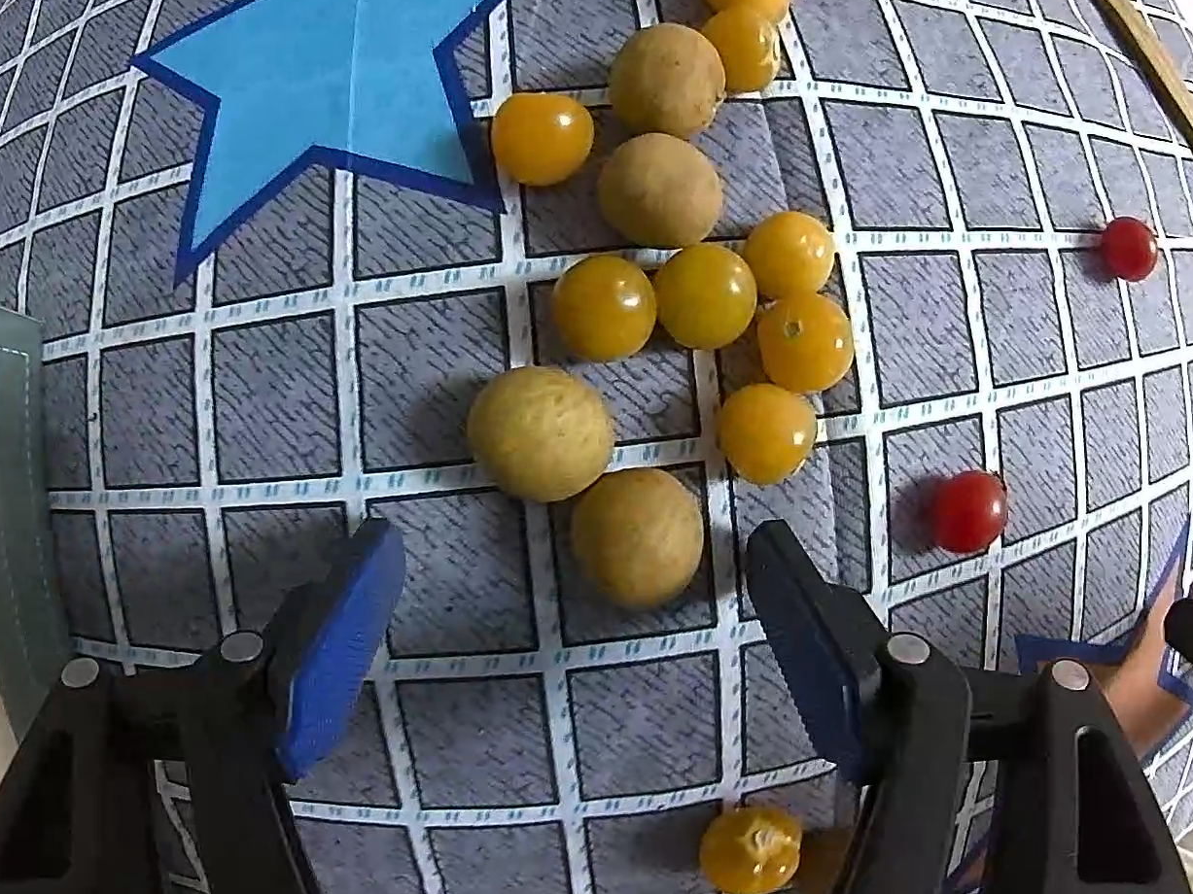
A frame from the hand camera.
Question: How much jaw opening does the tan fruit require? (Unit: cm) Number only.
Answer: 2.6

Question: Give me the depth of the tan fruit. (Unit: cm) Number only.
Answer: 10.8

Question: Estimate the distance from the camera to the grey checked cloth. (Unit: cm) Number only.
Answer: 12.5

